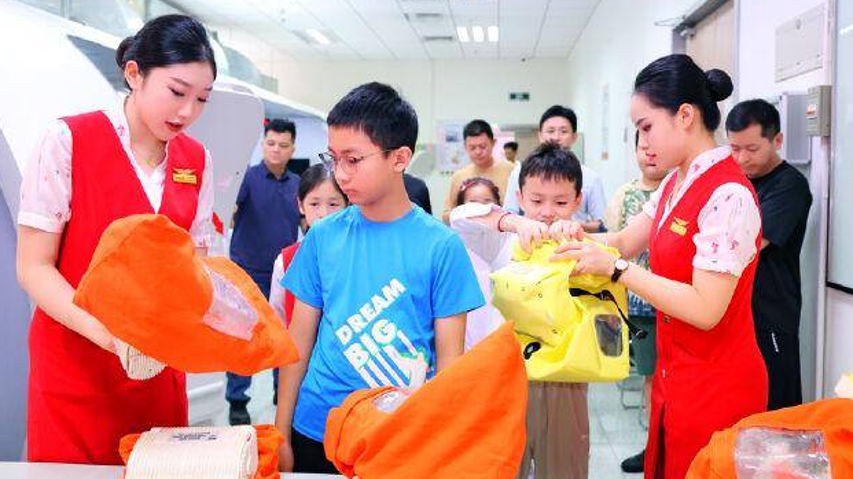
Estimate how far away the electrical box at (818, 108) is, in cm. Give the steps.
Endpoints: (819, 85), (818, 137)
True size ≈ 17.8 cm
Apparent size = sqrt((819 - 818)^2 + (137 - 85)^2) = 52 px
Focal length ≈ 680 px
Distance = focal length * true size / apparent size = 680 * 17.8 / 52 = 232.8 cm
